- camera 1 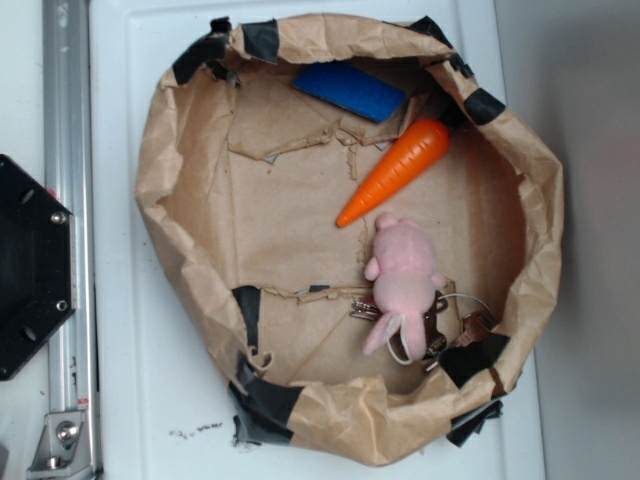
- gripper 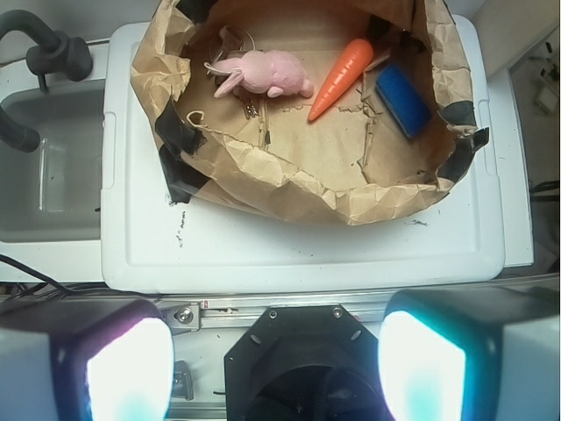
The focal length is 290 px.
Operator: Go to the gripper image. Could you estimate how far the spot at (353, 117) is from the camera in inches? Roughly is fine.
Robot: 12 inches
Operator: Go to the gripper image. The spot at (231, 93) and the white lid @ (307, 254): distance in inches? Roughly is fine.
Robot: 7 inches
